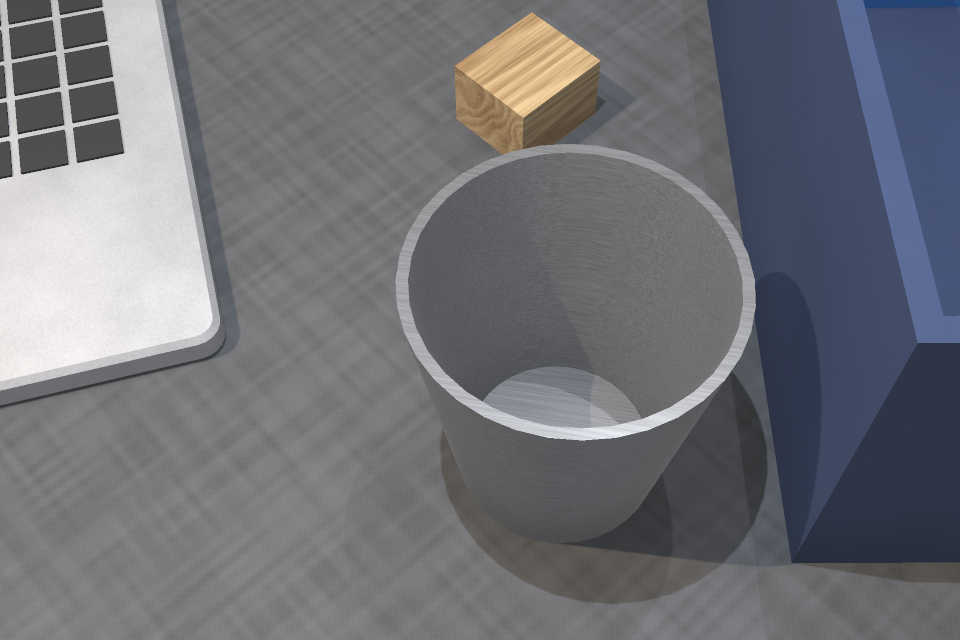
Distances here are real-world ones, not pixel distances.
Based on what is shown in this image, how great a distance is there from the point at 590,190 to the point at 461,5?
0.590ft

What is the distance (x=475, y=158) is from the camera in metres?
0.423

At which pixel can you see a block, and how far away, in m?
(526, 87), 0.405 m

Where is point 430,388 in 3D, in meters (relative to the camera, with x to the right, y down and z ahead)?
(-0.012, 0.017, 0.285)

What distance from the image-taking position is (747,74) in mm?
394

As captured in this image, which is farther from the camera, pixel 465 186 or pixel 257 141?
pixel 257 141

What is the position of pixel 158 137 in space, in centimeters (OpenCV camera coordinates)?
(-11.3, -6.4, 41.4)

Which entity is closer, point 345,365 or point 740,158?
point 345,365

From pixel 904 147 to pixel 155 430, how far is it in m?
0.275

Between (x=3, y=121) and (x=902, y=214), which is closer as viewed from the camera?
(x=902, y=214)

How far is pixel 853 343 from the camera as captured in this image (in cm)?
28.1

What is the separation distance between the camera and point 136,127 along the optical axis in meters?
0.417

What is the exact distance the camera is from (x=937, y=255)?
0.395 m

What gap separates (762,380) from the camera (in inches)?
14.67

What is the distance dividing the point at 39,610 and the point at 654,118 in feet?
0.866

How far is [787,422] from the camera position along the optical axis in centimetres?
34.4

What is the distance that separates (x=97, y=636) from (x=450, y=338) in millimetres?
129

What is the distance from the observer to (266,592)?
336 millimetres
